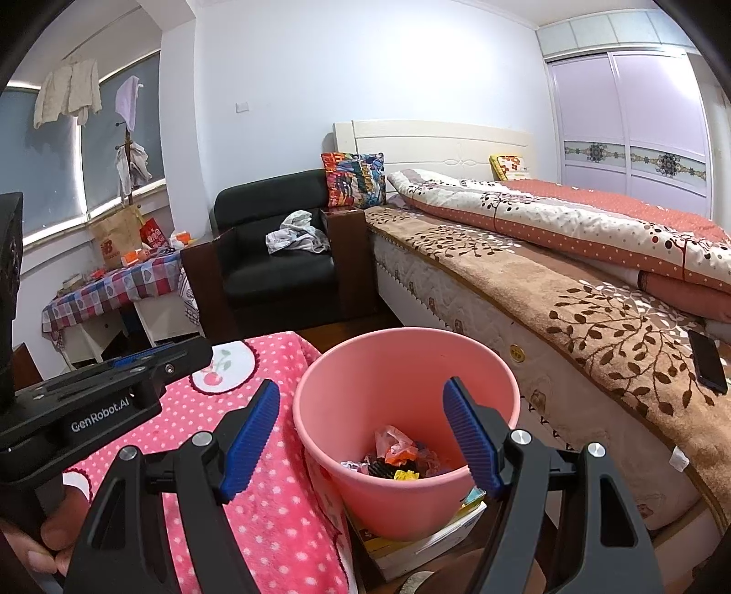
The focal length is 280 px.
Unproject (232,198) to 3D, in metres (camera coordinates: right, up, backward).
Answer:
(-0.829, 0.706, -1.550)

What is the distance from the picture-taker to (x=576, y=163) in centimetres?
192.4

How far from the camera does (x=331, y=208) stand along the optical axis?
5.080 feet

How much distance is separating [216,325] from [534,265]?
1347mm

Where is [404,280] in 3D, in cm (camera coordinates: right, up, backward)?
(15.2, 11.0, -103.6)

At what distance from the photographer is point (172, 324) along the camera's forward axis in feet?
4.227

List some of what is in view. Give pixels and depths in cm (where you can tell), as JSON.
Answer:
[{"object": "dark phone", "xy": [707, 361]}, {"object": "pink plastic bin", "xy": [366, 475], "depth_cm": 17.8}, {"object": "box", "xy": [427, 543], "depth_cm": 32.2}]

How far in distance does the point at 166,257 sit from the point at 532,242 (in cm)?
149.7

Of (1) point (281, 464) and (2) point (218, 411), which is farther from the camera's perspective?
(2) point (218, 411)

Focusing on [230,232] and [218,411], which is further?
[230,232]

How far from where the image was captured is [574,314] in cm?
37.0

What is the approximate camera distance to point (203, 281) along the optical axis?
1171 millimetres

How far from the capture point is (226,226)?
1.551 meters

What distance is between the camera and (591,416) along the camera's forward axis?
30.4 centimetres

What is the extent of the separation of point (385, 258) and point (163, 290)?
1115 mm

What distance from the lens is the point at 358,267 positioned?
4.382 feet

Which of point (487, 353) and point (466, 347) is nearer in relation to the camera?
point (487, 353)

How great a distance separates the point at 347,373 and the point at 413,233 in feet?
2.450
